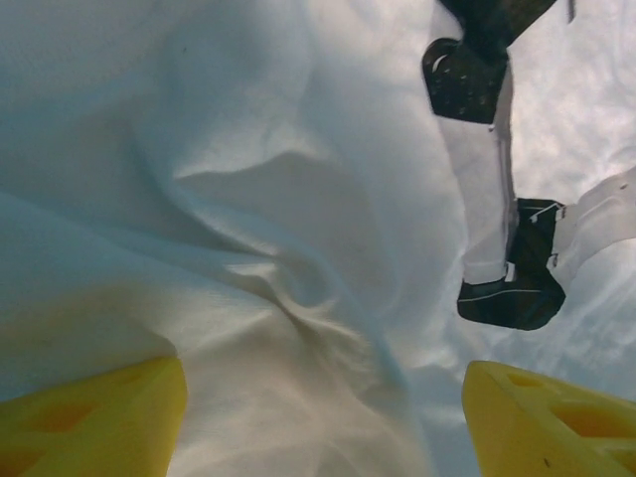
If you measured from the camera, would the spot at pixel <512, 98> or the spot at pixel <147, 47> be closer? spot at pixel <147, 47>
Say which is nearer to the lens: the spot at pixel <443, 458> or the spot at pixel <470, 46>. spot at pixel <470, 46>
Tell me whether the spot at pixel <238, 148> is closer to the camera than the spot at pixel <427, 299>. Yes.
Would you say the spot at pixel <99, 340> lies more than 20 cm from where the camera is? No.
